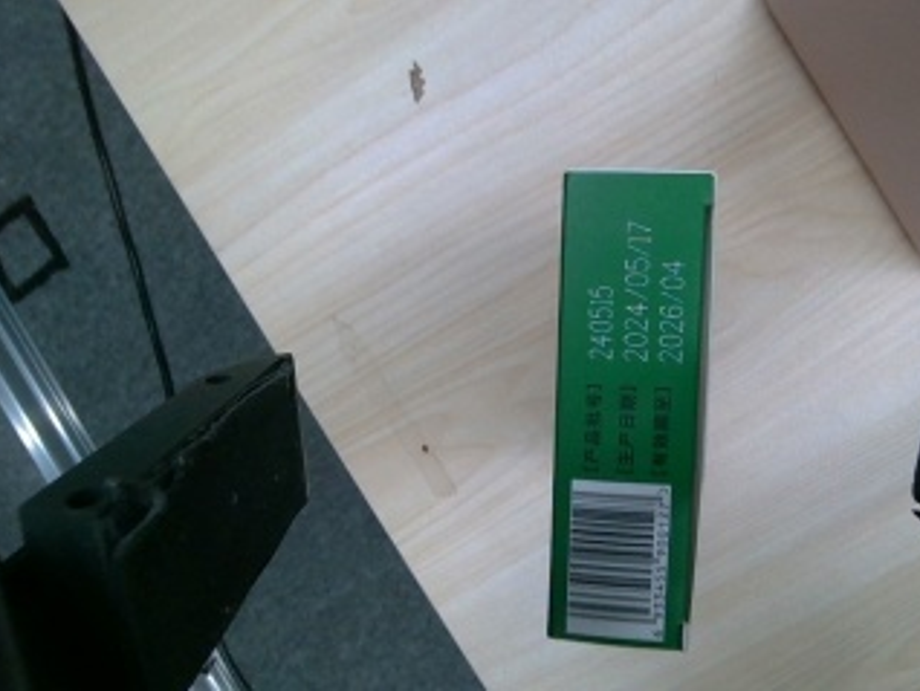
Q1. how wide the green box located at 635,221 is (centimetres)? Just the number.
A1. 2.7

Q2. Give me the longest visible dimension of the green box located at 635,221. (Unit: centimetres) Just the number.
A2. 9.1

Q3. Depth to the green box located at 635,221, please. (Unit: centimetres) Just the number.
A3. 11.7

